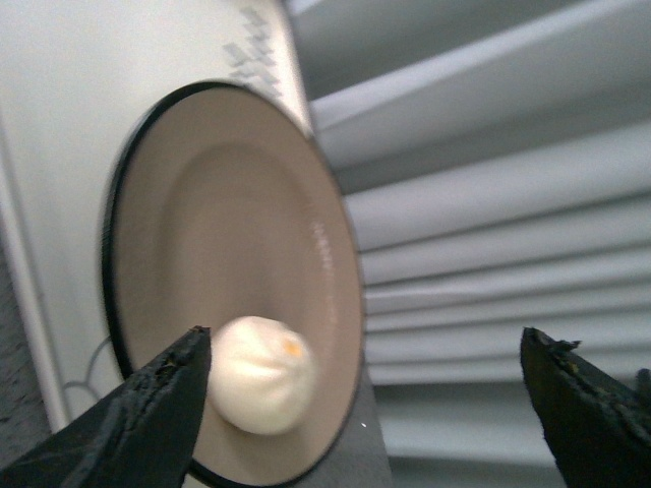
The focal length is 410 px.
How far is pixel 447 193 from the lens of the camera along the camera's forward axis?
1.253 feet

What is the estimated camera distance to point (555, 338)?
35.8 centimetres

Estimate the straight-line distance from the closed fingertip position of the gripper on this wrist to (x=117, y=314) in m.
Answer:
0.10

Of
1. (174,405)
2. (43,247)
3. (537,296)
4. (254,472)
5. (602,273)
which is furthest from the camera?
(537,296)

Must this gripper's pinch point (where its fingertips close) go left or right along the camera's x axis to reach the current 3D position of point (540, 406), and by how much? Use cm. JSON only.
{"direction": "right", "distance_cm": 4.2}

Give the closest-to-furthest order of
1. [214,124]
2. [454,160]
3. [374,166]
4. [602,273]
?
[214,124] → [602,273] → [454,160] → [374,166]

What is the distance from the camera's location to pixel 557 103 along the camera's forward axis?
350mm

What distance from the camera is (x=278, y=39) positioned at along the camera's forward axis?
419 millimetres

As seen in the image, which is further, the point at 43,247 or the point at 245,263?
the point at 245,263

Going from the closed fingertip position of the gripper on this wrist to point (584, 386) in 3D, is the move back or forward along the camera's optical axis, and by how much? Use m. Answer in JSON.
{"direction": "back", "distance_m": 0.023}

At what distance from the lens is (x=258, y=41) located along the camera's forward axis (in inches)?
15.15

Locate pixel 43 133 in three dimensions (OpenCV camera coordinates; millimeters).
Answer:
(-129, -53, 183)

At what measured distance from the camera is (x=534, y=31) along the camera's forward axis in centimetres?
32.5

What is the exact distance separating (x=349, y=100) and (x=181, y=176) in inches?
10.22

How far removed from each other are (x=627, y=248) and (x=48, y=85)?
40.2cm

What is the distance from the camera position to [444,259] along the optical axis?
1.294 ft

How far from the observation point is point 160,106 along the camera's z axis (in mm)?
184

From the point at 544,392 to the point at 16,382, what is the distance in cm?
18.5

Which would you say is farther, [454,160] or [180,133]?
[454,160]

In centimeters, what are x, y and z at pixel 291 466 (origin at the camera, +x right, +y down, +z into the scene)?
(-1.9, 11.8, 21.8)

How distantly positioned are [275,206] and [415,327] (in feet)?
0.72

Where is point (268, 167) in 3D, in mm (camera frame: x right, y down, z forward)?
(-40, -57, 281)

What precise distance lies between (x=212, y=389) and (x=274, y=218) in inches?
5.40

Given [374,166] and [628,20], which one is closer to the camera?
[628,20]

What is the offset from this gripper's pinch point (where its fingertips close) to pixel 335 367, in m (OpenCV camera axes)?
(-0.001, 0.065, 0.200)

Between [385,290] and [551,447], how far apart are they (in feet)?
1.13

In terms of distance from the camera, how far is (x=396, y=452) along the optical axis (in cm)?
46.6
